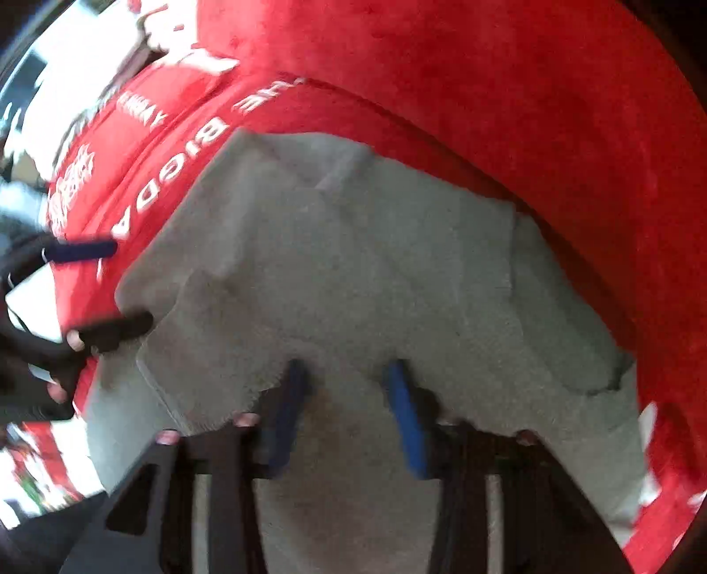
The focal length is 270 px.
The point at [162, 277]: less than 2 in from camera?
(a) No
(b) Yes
a
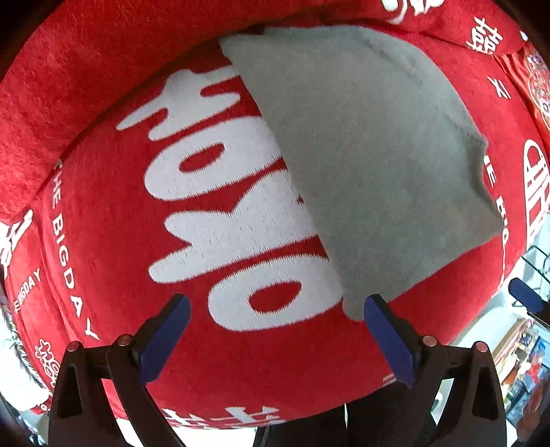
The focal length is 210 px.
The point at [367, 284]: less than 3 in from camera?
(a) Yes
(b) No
b
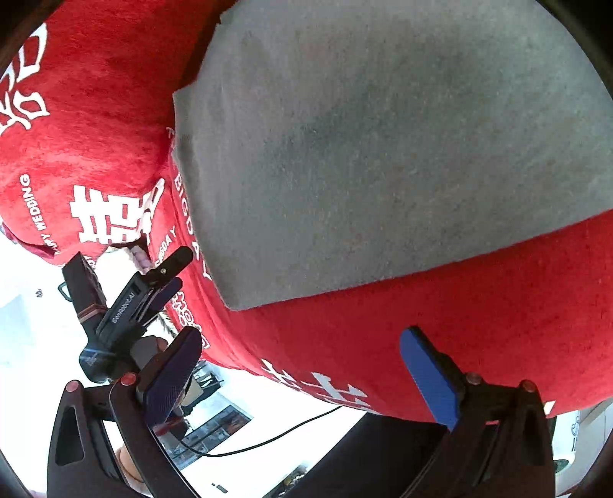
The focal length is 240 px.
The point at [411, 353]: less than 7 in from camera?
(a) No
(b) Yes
b
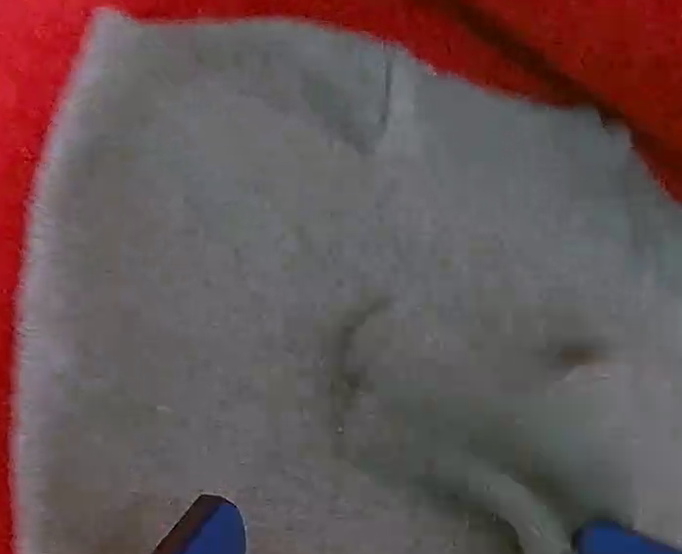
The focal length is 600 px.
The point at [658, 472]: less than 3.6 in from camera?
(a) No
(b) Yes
a
